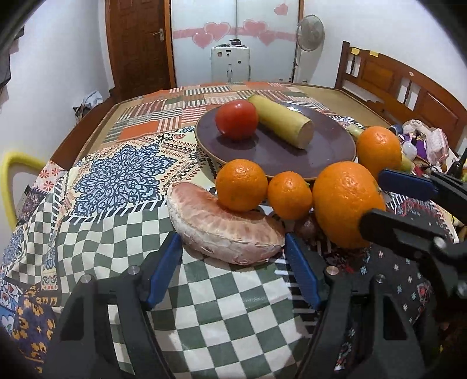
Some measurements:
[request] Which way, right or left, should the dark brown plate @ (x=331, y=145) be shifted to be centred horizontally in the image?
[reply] Left.
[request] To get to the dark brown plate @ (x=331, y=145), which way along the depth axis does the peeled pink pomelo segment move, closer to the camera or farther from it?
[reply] Farther.
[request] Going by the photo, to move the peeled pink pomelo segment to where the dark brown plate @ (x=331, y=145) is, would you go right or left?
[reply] Right.
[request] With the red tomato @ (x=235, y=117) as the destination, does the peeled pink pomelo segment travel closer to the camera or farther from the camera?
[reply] Farther.
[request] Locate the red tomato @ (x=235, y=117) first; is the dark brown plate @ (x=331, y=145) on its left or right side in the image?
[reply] Right.
